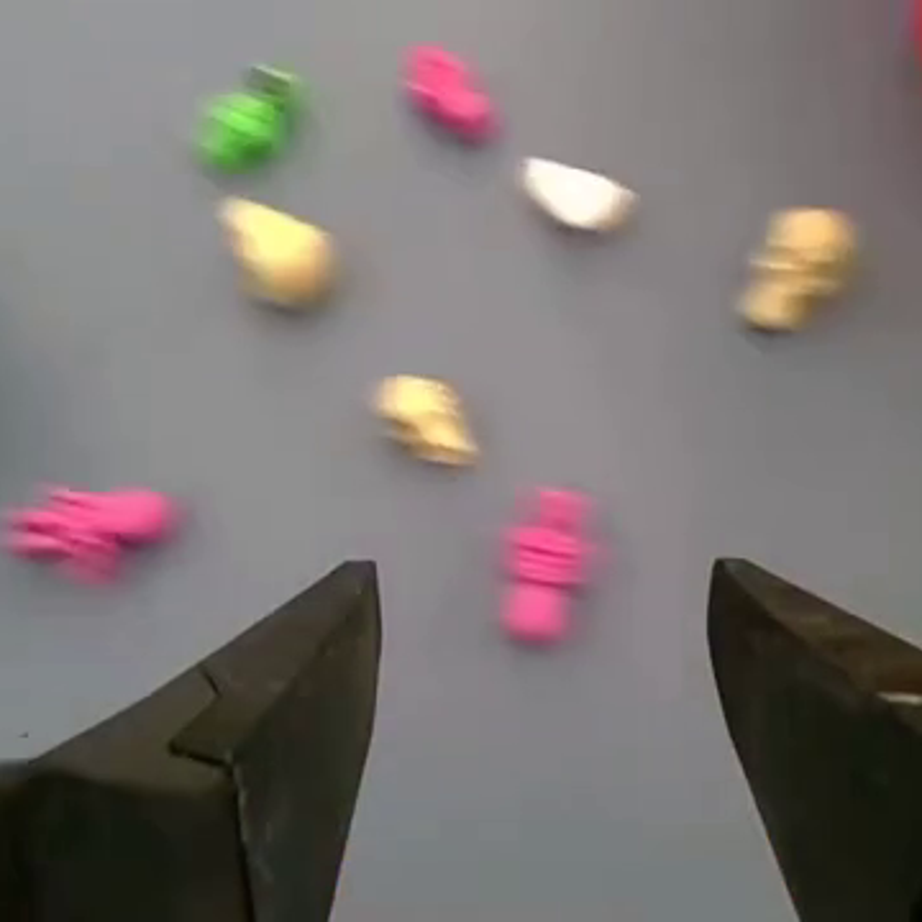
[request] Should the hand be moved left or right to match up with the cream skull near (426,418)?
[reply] left
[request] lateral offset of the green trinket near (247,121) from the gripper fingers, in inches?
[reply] left by 3.0 inches
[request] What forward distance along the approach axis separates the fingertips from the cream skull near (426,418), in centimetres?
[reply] approx. 9.3 centimetres
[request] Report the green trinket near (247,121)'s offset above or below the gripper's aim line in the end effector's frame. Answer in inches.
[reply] up by 2.5 inches
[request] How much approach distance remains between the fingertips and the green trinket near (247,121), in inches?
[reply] approx. 6.3 inches
